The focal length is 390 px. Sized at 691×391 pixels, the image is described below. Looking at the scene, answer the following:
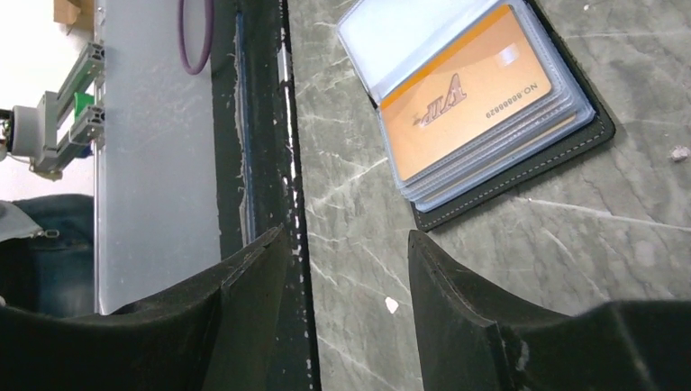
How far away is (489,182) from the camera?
0.616ft

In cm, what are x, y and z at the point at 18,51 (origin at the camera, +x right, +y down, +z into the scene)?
(-176.0, -77.4, 214.0)

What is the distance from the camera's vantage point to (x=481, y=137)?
0.584 ft

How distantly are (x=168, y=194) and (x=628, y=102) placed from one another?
46.0cm

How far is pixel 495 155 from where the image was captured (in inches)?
7.04

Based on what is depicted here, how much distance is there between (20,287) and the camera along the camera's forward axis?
817mm

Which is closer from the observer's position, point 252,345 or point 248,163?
point 252,345

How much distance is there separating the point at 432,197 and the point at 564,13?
10.7cm

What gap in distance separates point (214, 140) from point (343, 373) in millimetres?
253

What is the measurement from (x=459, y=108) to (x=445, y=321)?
0.134m

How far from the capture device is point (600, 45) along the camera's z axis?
0.164 meters

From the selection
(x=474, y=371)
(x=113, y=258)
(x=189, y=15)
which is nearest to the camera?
(x=474, y=371)

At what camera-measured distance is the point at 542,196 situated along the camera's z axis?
179mm

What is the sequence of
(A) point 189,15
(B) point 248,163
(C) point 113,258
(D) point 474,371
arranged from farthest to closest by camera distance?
1. (C) point 113,258
2. (A) point 189,15
3. (B) point 248,163
4. (D) point 474,371

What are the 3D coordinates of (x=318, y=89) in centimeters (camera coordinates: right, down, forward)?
(-2.0, -8.0, 29.4)

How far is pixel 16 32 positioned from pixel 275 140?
2658mm

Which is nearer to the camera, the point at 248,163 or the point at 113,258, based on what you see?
the point at 248,163

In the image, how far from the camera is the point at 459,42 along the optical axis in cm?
19.5

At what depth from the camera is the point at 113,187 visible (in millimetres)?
633

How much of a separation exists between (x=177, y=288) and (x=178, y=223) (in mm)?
390

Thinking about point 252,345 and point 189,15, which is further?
point 189,15

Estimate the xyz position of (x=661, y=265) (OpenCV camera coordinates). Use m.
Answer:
(0.123, 0.027, 0.147)

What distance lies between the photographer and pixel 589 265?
0.539 feet
